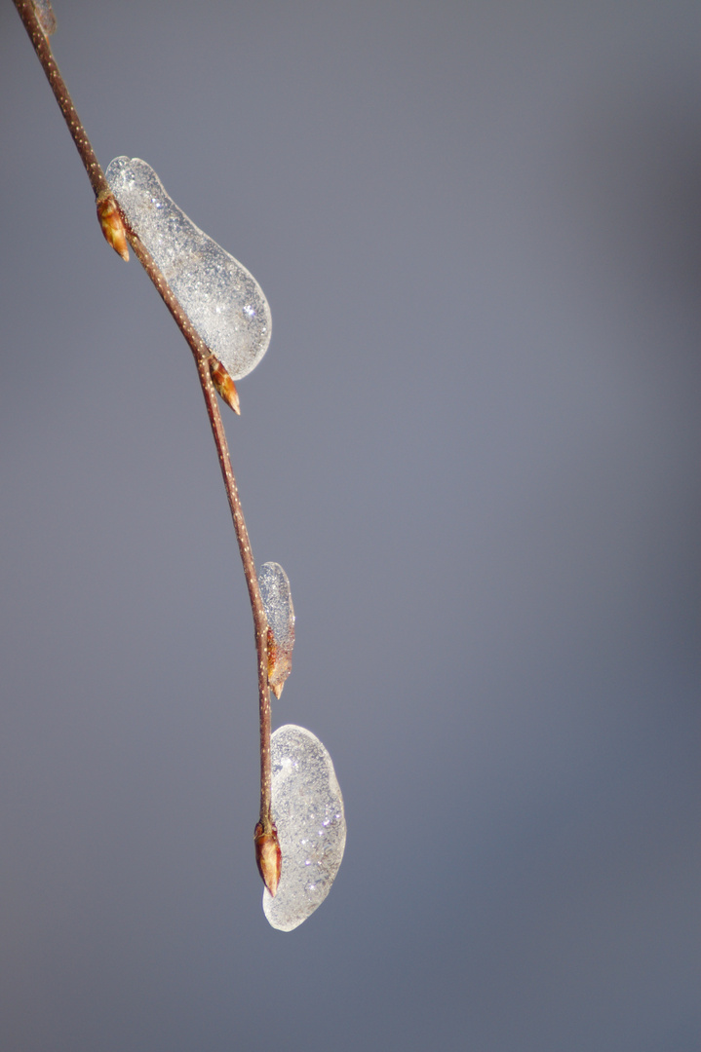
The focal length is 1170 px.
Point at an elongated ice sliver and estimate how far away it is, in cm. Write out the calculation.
Location: (196, 268)
Endpoints: (116, 157), (259, 360)
Apparent size = sqrt((259 - 116)**2 + (360 - 157)**2) = 248 px
True size ~ 1.9 cm
Depth = focal length * true size / apparent size = 1170 * 1.9 / 248 = 9.0 cm
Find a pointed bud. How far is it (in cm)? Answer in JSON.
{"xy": [268, 856], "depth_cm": 6.9}
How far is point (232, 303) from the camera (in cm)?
8.6
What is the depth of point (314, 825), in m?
0.084
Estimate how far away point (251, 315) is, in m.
0.086
